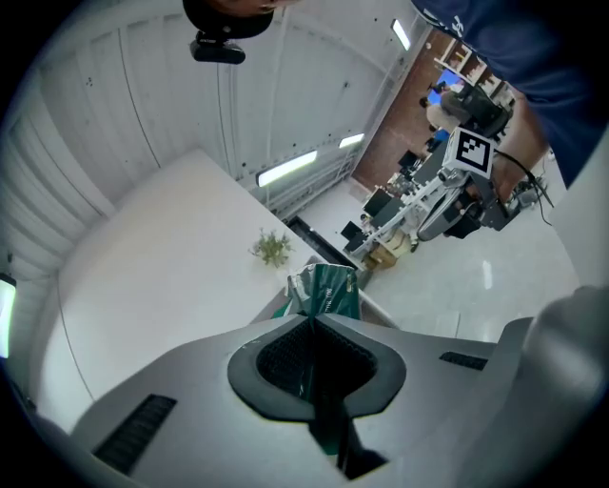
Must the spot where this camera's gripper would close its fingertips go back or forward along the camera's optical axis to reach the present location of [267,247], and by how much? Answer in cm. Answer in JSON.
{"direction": "forward", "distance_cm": 56.8}

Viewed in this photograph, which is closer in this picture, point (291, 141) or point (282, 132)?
point (282, 132)

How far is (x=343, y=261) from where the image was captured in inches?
142.11

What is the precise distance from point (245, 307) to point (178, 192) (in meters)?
0.988

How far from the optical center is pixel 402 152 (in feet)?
10.884

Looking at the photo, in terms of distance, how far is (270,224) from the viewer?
0.888 metres

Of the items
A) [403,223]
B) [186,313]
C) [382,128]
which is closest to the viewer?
[186,313]

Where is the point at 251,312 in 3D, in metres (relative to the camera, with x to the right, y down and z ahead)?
(-0.272, 0.343, 0.643)

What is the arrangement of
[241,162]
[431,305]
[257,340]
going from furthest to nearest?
[241,162]
[431,305]
[257,340]

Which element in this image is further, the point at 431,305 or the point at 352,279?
the point at 431,305

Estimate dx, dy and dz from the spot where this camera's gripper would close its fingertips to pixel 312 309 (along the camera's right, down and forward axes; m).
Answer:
(-0.003, 0.003, 0.006)

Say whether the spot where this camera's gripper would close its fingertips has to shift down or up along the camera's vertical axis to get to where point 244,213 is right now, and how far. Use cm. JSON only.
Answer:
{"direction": "up", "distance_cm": 23.9}

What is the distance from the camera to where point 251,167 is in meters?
1.929

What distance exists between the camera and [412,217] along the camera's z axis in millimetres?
2409

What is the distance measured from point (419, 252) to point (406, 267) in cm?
35.8

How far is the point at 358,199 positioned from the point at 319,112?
116.55 inches

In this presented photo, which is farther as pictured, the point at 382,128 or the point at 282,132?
the point at 382,128

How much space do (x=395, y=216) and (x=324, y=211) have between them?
6.849 feet

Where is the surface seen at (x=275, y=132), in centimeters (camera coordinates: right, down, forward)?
(-45.7, -159.0, 176.9)

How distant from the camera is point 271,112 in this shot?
1429 mm

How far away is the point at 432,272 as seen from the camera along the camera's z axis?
1.561 metres

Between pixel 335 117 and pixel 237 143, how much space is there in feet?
7.081

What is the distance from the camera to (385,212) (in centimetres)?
233.6

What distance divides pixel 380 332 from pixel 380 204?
106.36 inches

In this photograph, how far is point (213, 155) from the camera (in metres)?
1.336

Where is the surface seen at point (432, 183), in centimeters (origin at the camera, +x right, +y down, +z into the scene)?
(176.1, -83.0, 155.8)

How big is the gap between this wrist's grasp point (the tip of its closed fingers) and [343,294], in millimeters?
31
